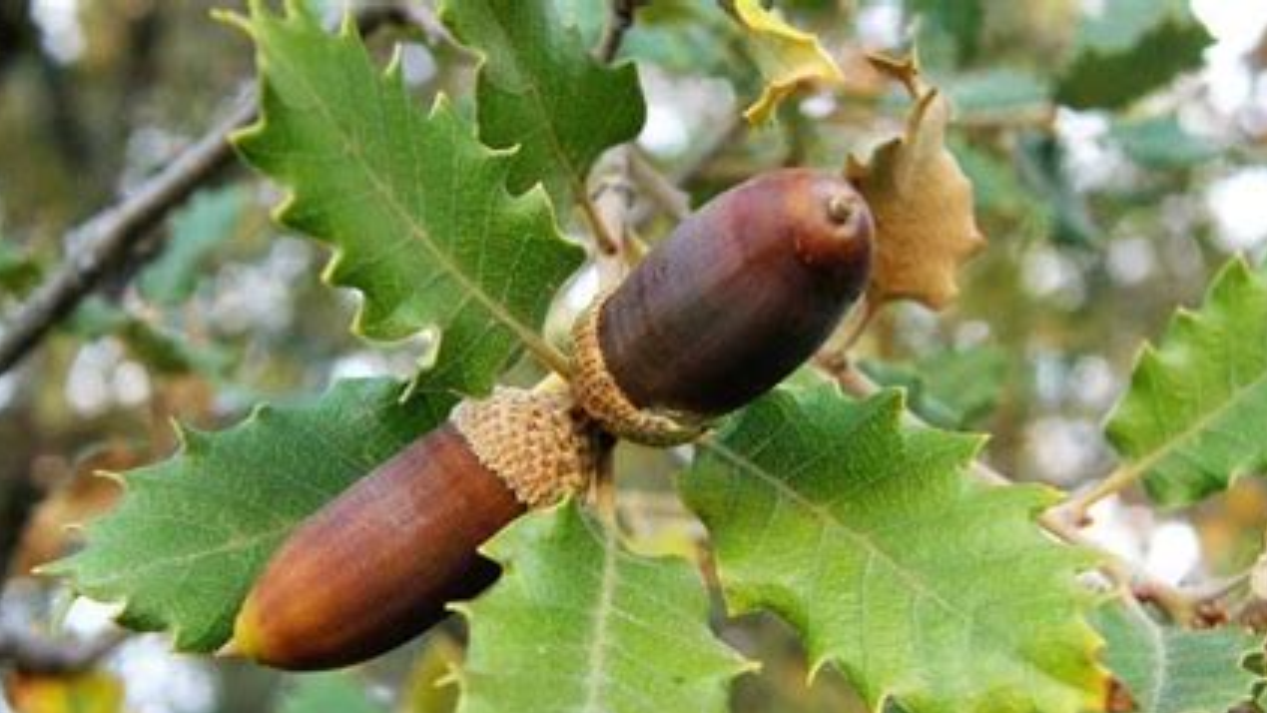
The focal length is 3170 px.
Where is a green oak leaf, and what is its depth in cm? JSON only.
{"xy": [900, 561], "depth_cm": 24.7}
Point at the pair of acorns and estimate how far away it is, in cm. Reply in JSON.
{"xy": [543, 438], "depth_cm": 24.6}
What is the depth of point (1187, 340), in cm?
28.8
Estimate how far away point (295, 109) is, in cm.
22.9
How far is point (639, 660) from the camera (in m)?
0.235
